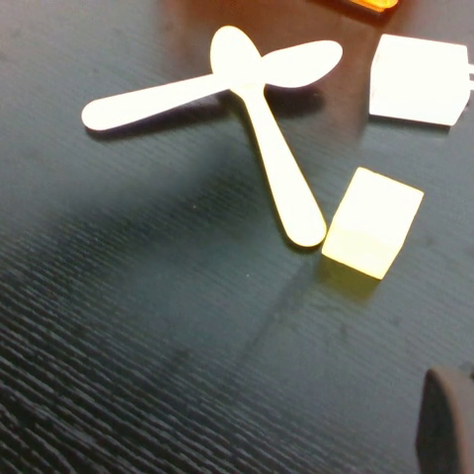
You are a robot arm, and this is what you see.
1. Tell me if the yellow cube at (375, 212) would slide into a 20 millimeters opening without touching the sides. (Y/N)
N.
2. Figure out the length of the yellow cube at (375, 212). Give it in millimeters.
49 millimeters.
